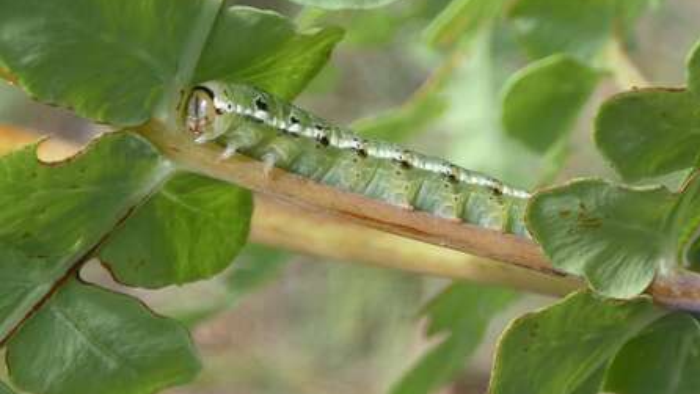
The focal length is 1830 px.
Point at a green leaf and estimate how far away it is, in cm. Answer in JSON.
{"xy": [98, 352], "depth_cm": 19.6}
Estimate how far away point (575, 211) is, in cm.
18.4
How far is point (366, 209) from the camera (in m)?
0.191
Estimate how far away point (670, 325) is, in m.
0.201
